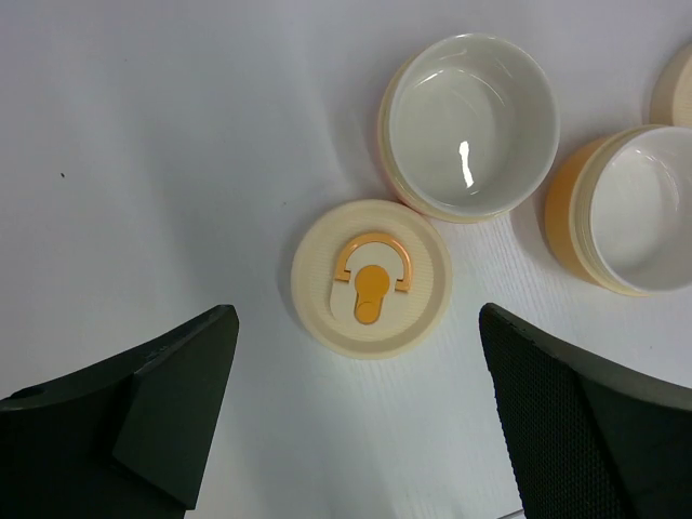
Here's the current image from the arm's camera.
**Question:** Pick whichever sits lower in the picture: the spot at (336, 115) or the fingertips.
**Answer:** the fingertips

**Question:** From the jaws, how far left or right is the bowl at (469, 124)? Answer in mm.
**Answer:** right 80

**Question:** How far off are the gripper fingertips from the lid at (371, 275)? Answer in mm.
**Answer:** 147

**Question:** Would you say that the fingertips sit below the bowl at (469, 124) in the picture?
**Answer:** yes

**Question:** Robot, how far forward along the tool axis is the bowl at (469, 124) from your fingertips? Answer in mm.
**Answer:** 183

